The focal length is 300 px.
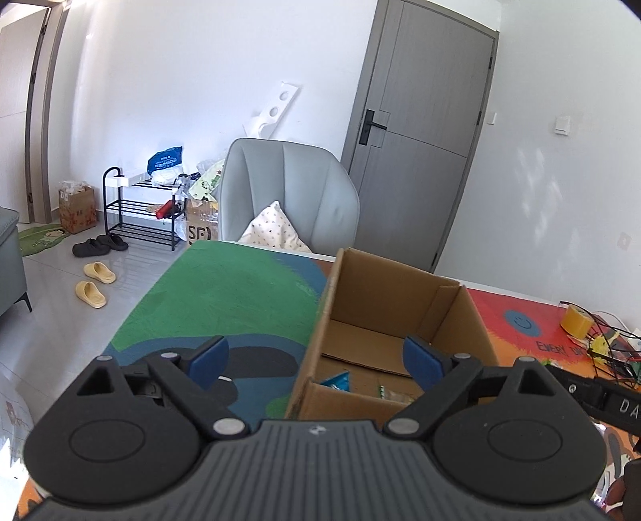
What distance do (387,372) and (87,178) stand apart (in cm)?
253.9

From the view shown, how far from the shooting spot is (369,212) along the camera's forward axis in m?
1.91

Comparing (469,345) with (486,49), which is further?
(486,49)

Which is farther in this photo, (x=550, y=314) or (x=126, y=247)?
(x=126, y=247)

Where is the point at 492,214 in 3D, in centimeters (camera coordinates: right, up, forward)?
(97.6, 30.2, 143.0)

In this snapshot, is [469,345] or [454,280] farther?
[454,280]

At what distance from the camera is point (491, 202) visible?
1.46 meters

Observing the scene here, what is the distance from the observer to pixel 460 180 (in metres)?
1.78

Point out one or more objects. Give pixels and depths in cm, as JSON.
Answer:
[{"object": "blue packet", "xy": [339, 379], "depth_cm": 23.3}, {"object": "grey chair", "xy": [289, 192], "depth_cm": 89.6}, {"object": "mat", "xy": [240, 297], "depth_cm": 38.1}, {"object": "open cardboard box", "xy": [381, 297], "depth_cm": 33.7}]

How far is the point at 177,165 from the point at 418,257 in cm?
177.5

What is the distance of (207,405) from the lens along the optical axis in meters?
0.07

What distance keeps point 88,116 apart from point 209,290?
7.567 feet

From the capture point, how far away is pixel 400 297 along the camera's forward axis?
0.33m

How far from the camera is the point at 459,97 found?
152.9 cm

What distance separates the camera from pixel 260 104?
159.9 cm

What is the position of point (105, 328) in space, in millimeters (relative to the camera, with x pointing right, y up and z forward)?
(-982, -277, 1113)

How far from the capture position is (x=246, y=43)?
1.41 metres

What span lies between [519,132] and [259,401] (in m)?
1.70
